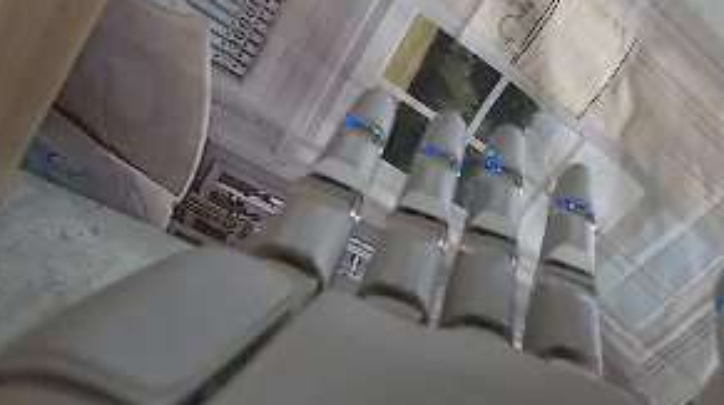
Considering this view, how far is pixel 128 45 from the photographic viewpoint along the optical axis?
66.1cm

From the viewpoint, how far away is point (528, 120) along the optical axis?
66.6 cm

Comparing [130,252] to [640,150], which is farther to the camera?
[130,252]

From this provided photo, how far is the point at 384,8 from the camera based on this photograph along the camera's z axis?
0.633 metres

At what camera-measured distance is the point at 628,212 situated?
2.234 feet

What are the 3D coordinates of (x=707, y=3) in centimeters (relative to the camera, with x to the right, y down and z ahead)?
(38.1, -20.8, 54.1)

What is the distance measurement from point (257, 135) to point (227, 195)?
0.074 metres

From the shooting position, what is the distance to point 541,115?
0.658 meters

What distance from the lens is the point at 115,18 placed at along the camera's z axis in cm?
65.4

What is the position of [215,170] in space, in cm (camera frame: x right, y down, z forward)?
(-15.5, -3.4, 70.2)

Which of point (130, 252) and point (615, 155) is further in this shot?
point (130, 252)

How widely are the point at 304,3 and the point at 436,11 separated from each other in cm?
14.2

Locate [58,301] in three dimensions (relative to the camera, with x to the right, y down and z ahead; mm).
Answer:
(-308, 99, 706)

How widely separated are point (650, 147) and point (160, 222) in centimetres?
59.6

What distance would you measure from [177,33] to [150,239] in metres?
0.234

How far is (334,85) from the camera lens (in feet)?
2.206

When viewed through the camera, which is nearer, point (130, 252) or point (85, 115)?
point (85, 115)

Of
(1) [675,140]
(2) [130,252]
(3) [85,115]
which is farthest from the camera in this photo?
(2) [130,252]

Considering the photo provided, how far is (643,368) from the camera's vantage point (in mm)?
782

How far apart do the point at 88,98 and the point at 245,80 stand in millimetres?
152

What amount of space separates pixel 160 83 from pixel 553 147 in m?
0.448

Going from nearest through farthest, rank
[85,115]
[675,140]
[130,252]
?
[675,140], [85,115], [130,252]

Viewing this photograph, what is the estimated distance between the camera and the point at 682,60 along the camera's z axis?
1.886ft
